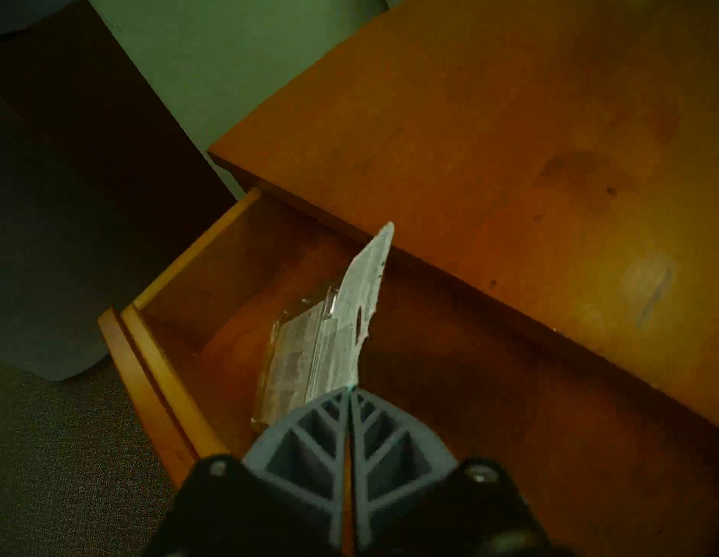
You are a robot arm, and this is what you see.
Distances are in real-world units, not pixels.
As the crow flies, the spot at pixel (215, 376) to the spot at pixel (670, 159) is 0.341 meters.
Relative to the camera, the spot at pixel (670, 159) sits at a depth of 0.165 meters.
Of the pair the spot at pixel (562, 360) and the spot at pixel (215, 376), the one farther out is the spot at pixel (215, 376).
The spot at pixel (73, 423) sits 1.016 meters from the camera.
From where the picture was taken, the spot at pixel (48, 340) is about 0.945 meters away.
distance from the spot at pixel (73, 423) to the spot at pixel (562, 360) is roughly 1.357 meters
